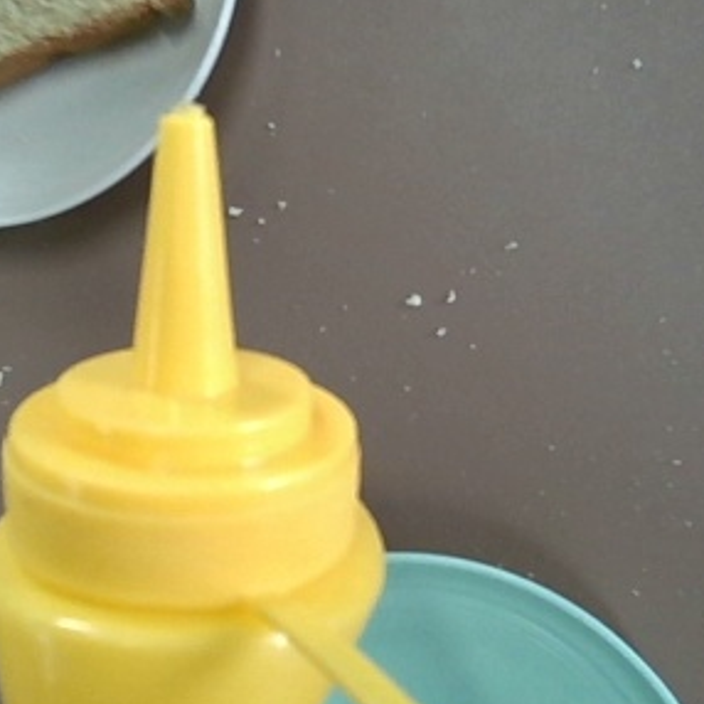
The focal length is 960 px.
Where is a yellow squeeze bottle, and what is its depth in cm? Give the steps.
Location: (183, 478)
Edges: (5, 481), (352, 640)
Size in the image = √((352 − 5)² + (640 − 481)²) = 382 px
True size ≈ 3.6 cm
Depth = focal length × true size ÷ size in the image = 960 × 3.6 ÷ 382 = 9.0 cm
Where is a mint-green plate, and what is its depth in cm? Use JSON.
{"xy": [545, 695], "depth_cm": 31.6}
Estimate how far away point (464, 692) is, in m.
0.325
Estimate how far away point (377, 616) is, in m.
0.332
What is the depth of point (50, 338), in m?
0.380
